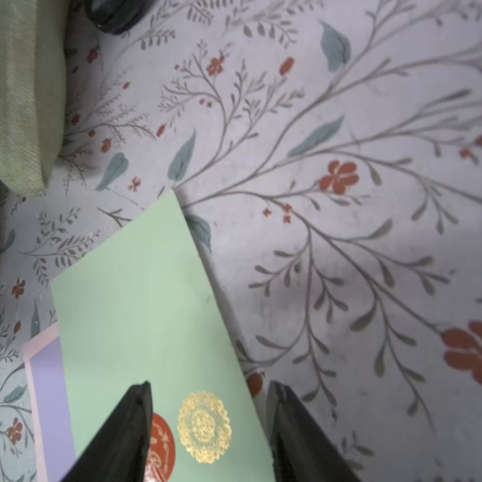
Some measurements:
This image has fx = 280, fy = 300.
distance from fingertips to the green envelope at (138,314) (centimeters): 8.0
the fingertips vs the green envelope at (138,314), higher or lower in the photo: lower
